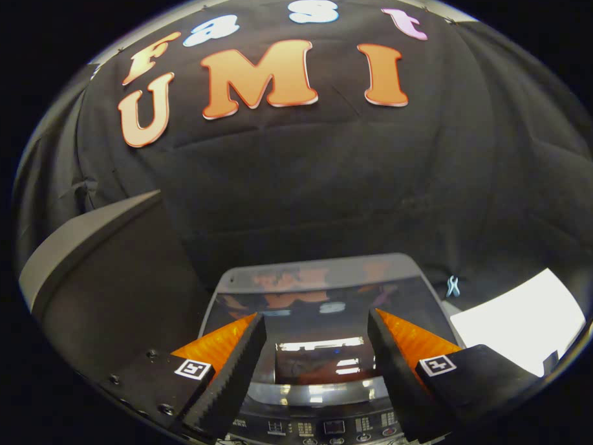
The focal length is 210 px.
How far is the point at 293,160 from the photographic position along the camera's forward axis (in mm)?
633

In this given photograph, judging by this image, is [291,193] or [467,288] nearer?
[291,193]

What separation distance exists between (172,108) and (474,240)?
1.504 meters

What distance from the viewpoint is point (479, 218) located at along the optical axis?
74.5cm

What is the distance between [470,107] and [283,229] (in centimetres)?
98.0

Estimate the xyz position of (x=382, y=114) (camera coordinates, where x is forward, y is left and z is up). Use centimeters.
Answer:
(56.7, -26.8, 41.0)

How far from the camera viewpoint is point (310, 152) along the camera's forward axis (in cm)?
62.3

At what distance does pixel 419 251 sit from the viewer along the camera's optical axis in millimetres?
821

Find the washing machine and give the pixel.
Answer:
[317, 405]

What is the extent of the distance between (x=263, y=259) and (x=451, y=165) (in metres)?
0.850

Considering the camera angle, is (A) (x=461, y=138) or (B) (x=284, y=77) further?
(A) (x=461, y=138)

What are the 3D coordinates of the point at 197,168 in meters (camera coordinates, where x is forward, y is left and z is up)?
(0.645, 0.338, 0.211)

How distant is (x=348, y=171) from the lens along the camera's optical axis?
64.8 centimetres

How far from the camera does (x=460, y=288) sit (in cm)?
97.1

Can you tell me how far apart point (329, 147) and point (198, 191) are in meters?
0.469

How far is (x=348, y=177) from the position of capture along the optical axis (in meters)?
0.656

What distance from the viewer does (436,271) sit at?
896 millimetres

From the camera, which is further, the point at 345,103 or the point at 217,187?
the point at 217,187
